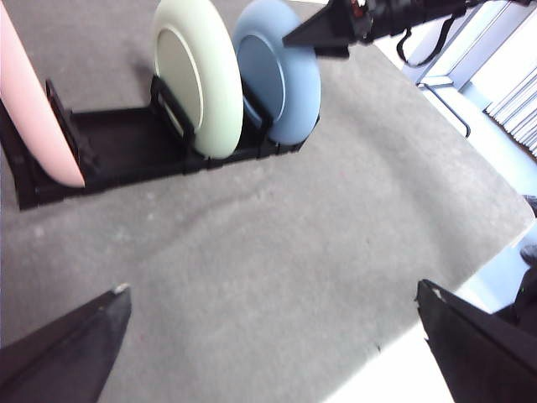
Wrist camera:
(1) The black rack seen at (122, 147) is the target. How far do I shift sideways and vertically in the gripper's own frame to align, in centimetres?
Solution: left by 19.7, down by 3.5
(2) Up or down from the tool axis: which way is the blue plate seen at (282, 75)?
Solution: up
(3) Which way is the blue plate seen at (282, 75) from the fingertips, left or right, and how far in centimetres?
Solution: right by 0.8
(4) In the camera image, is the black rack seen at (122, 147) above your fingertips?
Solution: yes
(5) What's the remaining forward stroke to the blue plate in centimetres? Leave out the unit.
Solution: 39.4
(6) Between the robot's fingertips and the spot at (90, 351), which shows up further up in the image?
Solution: the robot's fingertips
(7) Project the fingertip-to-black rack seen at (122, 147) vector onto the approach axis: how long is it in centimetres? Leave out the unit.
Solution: 37.8
